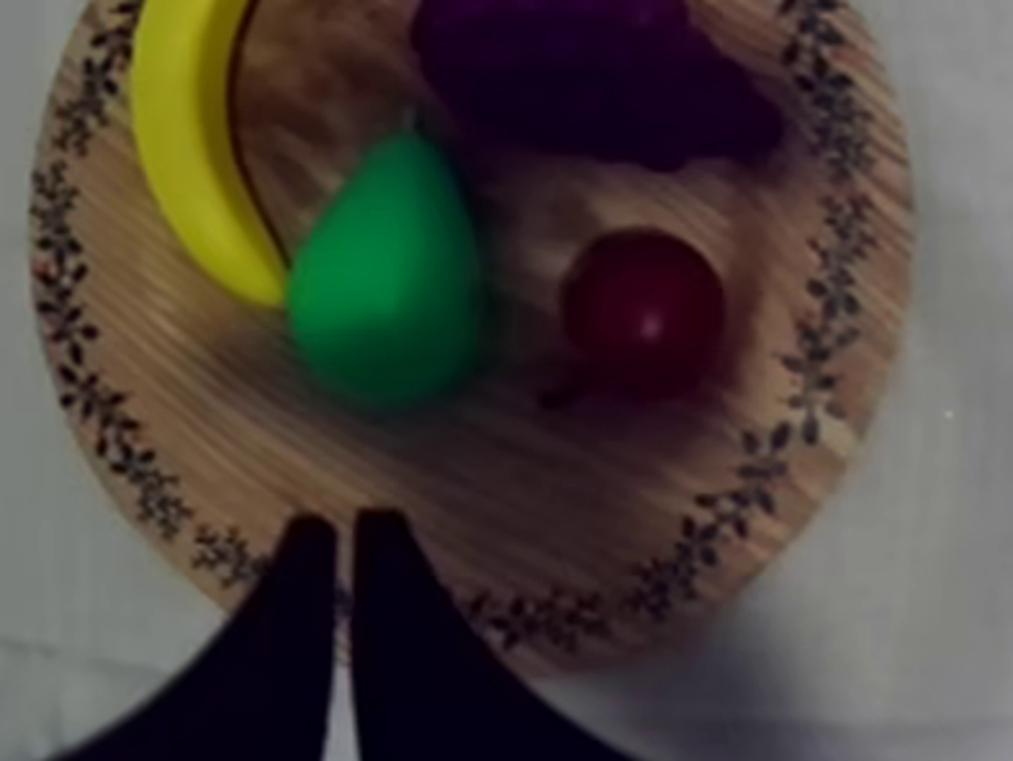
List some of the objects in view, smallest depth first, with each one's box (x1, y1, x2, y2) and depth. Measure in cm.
dark red toy fruit: [555, 229, 725, 404], 26.9 cm
green toy pear: [288, 134, 486, 411], 27.8 cm

